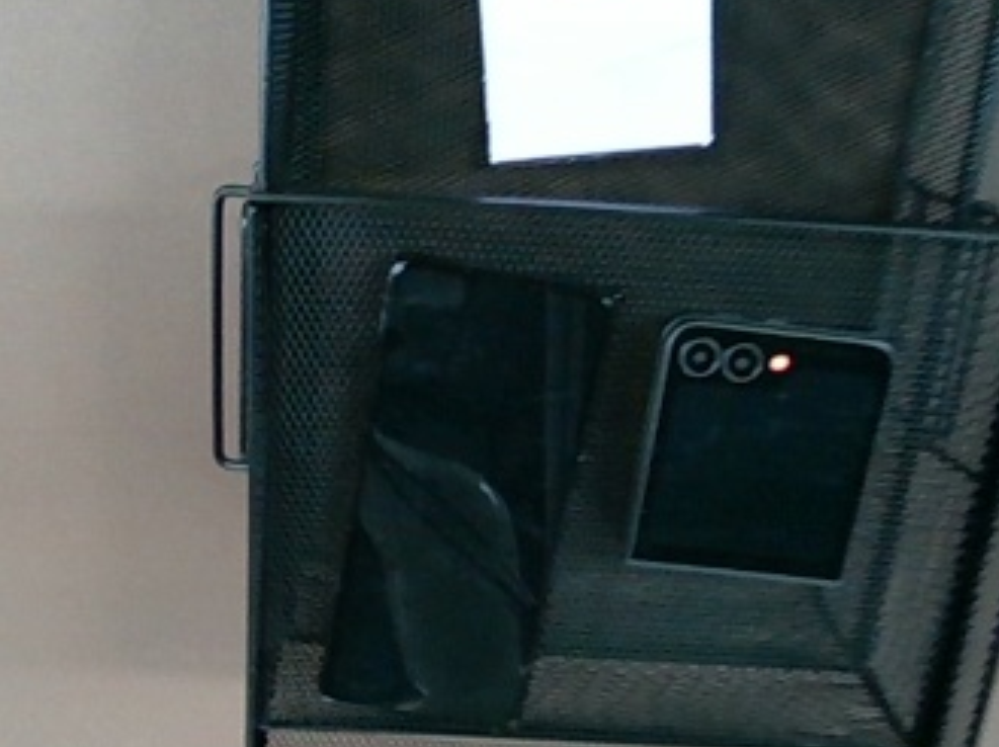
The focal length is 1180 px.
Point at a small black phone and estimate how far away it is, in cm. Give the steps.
Pixel: (763, 423)
Edges: (743, 571), (777, 328)
Size in the image = √((777 − 743)² + (571 − 328)²) = 245 px
Physical size ≈ 8.1 cm
Distance = focal length × physical size ÷ size in the image = 1180 × 8.1 ÷ 245 = 39.0 cm
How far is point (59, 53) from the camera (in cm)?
46.4
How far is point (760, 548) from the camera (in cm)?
38.1
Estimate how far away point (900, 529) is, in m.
0.449
